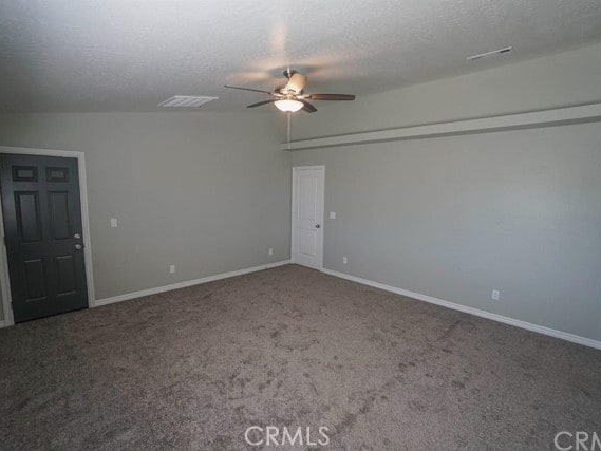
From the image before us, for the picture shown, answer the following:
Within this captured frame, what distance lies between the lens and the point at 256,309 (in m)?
4.25

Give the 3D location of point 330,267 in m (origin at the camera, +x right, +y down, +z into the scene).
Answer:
(0.57, 0.82, 5.98)

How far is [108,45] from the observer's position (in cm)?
200

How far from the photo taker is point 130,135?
4.39 m

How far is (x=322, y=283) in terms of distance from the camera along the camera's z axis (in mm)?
5401

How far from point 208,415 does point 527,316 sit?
3715 millimetres

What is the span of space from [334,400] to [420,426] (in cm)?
64

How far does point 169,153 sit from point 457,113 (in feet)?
13.5

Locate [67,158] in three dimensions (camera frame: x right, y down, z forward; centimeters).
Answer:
(-297, -85, 396)

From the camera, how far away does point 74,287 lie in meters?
4.15

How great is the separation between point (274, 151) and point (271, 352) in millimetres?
4056

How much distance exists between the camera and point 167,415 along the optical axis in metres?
2.30

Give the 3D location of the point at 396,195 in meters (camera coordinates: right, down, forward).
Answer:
(1.51, -0.46, 4.84)

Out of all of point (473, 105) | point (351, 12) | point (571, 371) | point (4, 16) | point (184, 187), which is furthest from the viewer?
point (184, 187)

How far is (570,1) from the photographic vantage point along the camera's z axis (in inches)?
81.6

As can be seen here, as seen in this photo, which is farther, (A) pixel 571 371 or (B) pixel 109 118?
(B) pixel 109 118

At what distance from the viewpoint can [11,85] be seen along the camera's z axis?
98.4 inches

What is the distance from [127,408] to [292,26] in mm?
3040

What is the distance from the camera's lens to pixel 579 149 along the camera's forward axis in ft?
10.7

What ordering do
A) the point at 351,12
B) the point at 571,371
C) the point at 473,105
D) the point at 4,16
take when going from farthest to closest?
the point at 473,105 > the point at 571,371 > the point at 351,12 > the point at 4,16

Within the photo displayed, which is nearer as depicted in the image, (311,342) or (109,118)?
(311,342)

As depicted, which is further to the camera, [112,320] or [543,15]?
[112,320]

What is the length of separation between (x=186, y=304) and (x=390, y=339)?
279 cm
